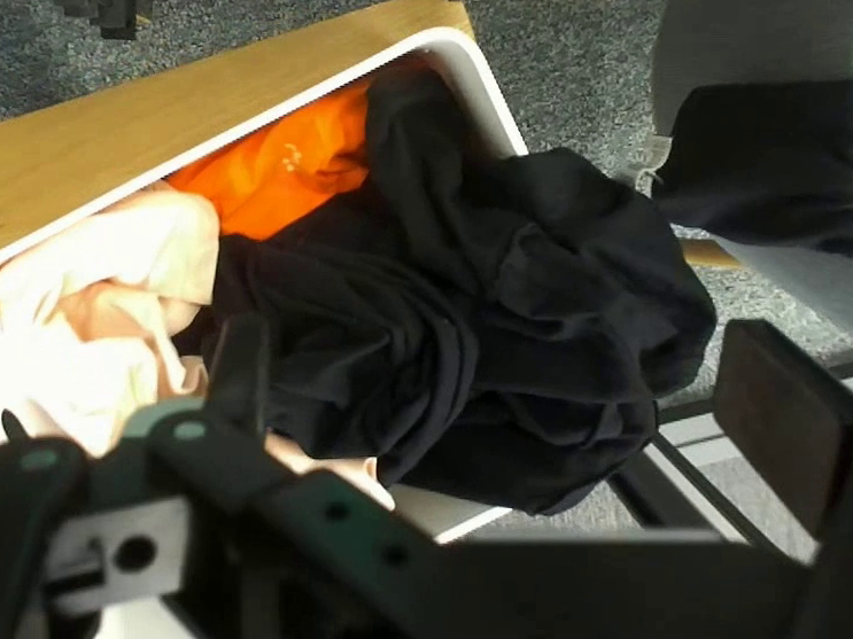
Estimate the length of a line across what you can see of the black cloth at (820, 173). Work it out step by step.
True size: about 11.5 cm
Endpoints: (799, 82), (839, 254)
Size in the image = sqrt((839 - 799)^2 + (254 - 82)^2) = 177 px
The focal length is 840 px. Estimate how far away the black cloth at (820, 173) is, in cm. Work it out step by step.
Depth = focal length * true size / size in the image = 840 * 11.5 / 177 = 54.6 cm
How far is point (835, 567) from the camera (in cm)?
8.2
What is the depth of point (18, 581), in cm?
8.6
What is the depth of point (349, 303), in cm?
49.4
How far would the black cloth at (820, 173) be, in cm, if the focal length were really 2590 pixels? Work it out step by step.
Depth = focal length * true size / size in the image = 2590 * 11.5 / 177 = 168.3 cm
